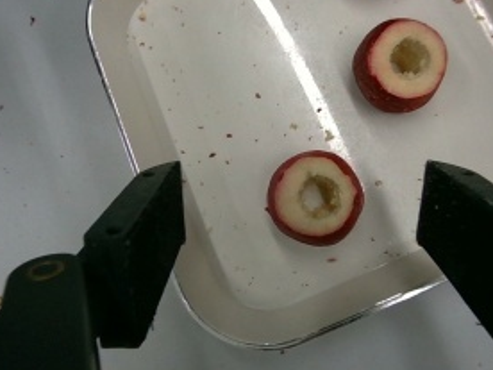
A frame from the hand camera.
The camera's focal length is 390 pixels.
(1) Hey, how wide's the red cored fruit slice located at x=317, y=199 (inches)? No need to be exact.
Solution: I'd estimate 1 inch.
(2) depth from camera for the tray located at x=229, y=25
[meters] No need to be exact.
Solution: It's roughly 0.15 meters from the lens.
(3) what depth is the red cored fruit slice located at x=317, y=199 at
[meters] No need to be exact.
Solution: Roughly 0.14 meters.
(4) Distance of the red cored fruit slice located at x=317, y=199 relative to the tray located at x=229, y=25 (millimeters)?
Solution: approx 76 millimeters
